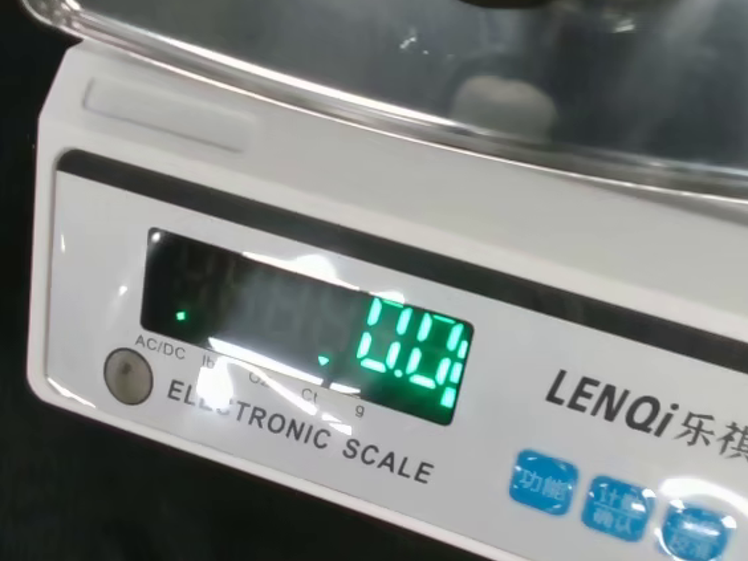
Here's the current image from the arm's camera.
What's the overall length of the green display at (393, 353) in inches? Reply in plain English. Based on the photo, the length of the green display at (393, 353) is estimated at 3.0in.
